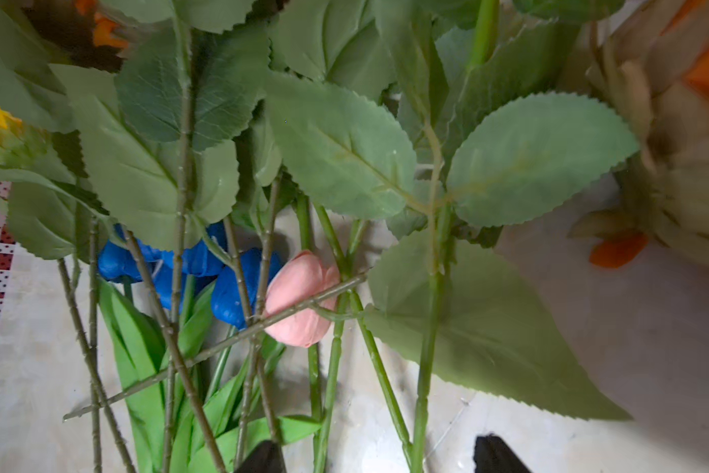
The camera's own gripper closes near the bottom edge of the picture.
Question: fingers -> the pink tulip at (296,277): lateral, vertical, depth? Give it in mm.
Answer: left: 38 millimeters, up: 14 millimeters and forward: 78 millimeters

